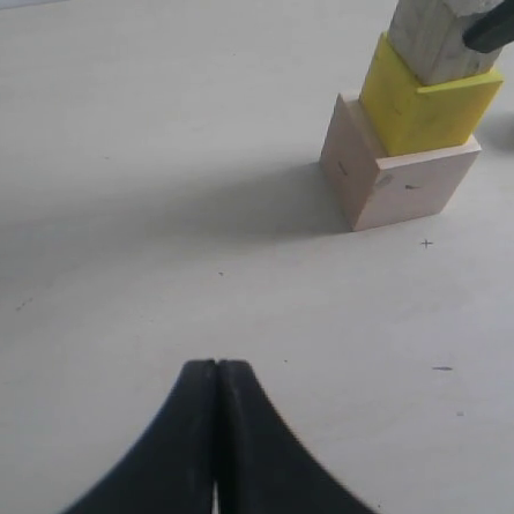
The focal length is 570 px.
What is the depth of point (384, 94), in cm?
39.3
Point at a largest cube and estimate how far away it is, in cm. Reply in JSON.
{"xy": [384, 190], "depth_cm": 42.1}
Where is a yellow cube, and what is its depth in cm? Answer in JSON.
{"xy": [417, 118], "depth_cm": 37.4}
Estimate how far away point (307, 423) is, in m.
0.379
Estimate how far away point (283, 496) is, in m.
0.070
